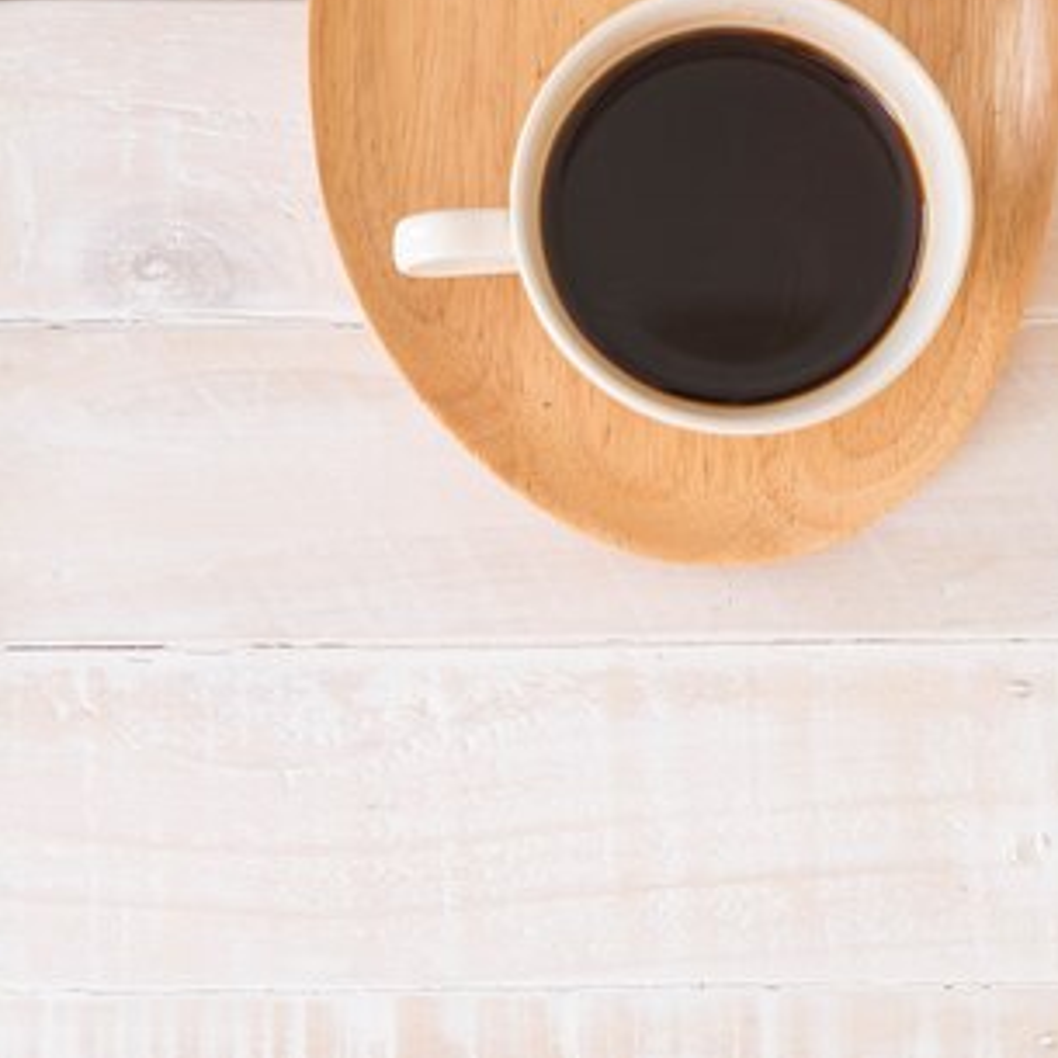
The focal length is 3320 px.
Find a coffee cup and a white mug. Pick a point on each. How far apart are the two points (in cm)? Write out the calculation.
Coffee cup: pixel (730, 209), depth ≈ 66.0 cm
White mug: pixel (660, 29), depth ≈ 64.6 cm
Gap in the image plane ≈ 3.8 cm
Depth gap = 66.0 - 64.6 = 1.4 cm
Distance = √(gap in the image plane² + depth gap²) = √(3.8² + 1.4²) = 4.0 cm
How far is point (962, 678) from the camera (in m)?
0.701
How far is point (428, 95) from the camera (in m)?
0.677
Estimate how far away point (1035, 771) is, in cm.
70.0
